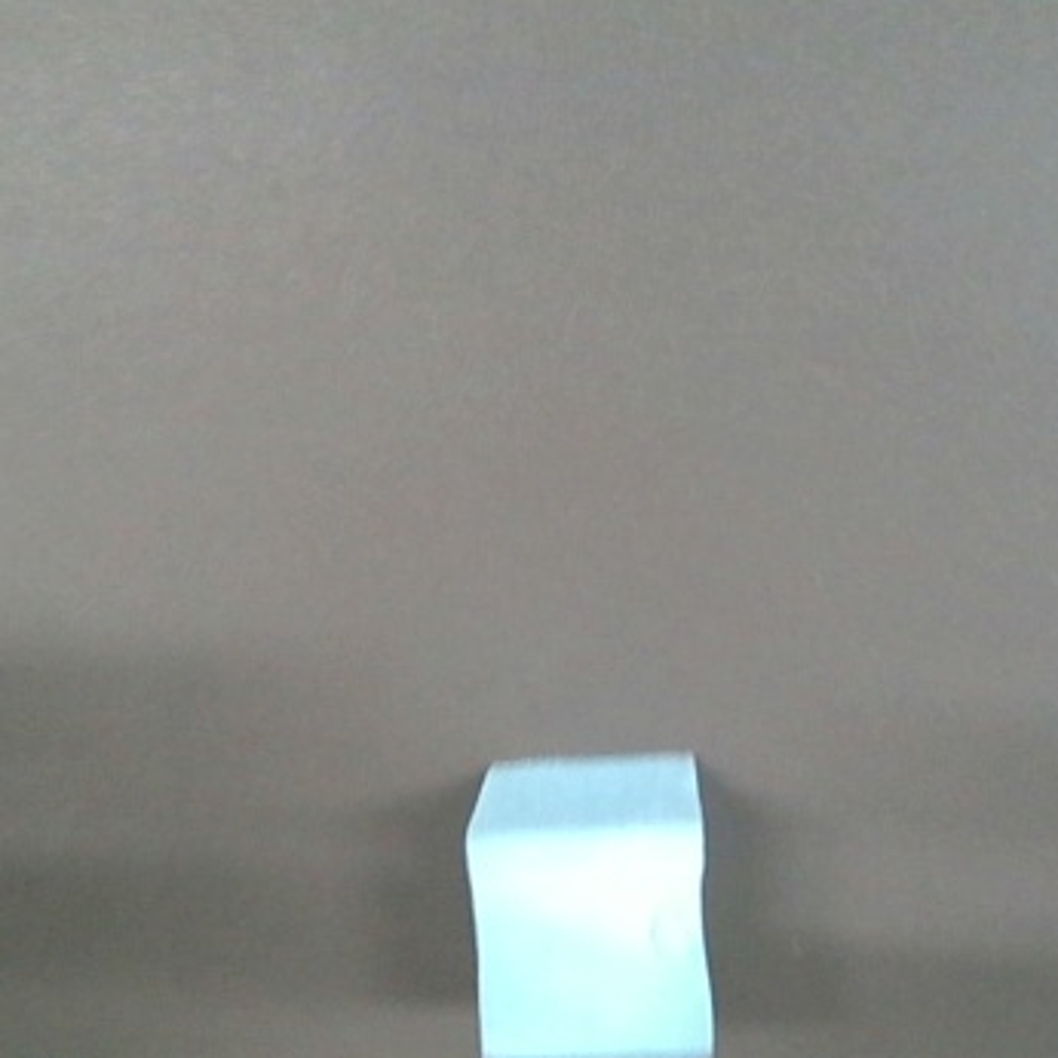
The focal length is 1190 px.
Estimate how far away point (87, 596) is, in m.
0.34
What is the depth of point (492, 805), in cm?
31.0
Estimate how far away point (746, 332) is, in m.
0.31
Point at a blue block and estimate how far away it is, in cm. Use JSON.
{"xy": [584, 851], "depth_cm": 28.4}
